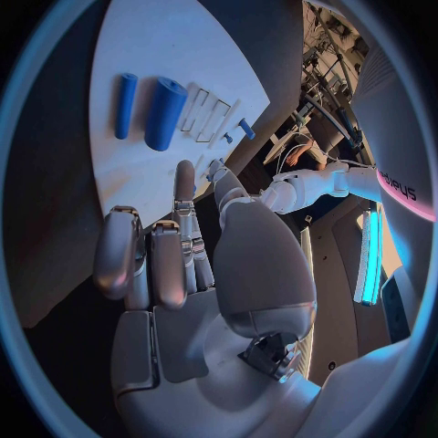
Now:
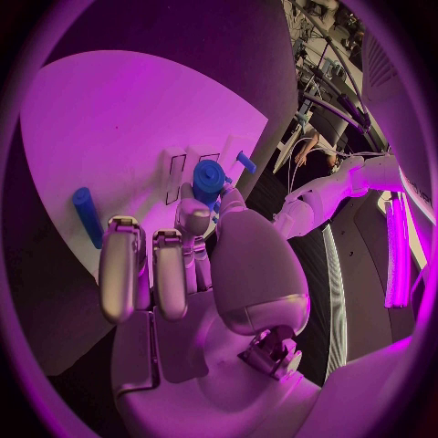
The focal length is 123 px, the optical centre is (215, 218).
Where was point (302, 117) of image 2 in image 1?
[300, 118]
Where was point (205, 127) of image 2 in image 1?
[224, 81]
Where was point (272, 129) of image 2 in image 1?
[272, 113]
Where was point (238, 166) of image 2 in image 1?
[240, 131]
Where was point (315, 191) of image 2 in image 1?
[300, 177]
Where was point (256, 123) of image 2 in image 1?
[260, 101]
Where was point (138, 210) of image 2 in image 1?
hidden
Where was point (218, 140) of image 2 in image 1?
[229, 98]
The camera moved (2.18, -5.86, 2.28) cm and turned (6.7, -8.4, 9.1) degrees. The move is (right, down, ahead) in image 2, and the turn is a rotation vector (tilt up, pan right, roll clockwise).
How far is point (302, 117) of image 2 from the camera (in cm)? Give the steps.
Same point in image 1: (300, 118)
Lens distortion: too large to triangulate
Depth by eye ~ 84.4 cm
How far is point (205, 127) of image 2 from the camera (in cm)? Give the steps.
Same point in image 1: (224, 81)
Lens distortion: too large to triangulate
Depth by eye ~ 13.0 cm
